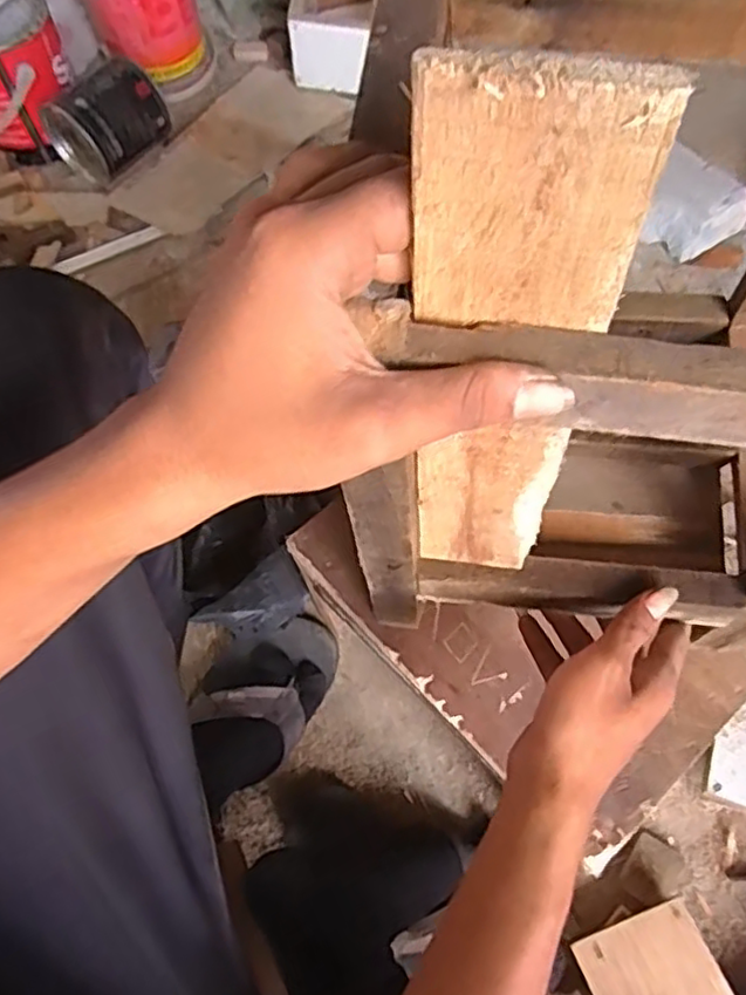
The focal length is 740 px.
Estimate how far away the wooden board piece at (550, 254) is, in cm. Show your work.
Endpoints: (517, 52), (517, 570)
Physical size: about 20.7 cm
Size in pixels = 570 - 52 = 518 px
Depth = focal length * physical size / size in pixels = 740 * 20.7 / 518 = 29.6 cm
